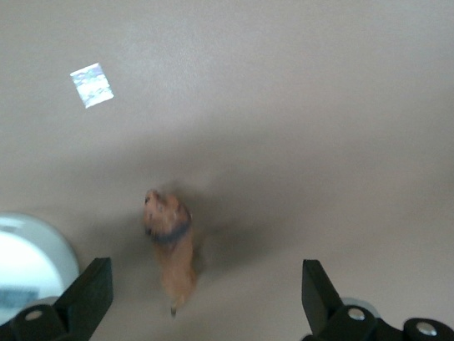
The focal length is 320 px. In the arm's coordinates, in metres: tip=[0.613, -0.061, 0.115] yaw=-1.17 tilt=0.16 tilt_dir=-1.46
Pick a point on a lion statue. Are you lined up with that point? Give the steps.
Lion statue: pixel (172, 245)
Going straight down, the gripper lands at: (196, 197)
Offset right in the image: about -0.020 m
Offset up in the image: about -0.016 m
Image right, in the arm's axes = (cos(yaw), sin(yaw)) = (cos(-1.17), sin(-1.17)) = (0.390, -0.921)
Image up, in the arm's axes = (-sin(yaw), cos(yaw)) = (0.921, 0.390)
Move = offset right * image right + offset up * image up = -0.020 * (0.390, -0.921) + (-0.016) * (0.921, 0.390) = (-0.023, 0.012) m
Goal = tip + move = (0.613, -0.061) + (-0.023, 0.012) = (0.590, -0.049) m
Distance to move = sqrt((-0.023)^2 + 0.012^2) = 0.026 m
Lined up (within 0.02 m)? 0.026 >= 0.02, so no
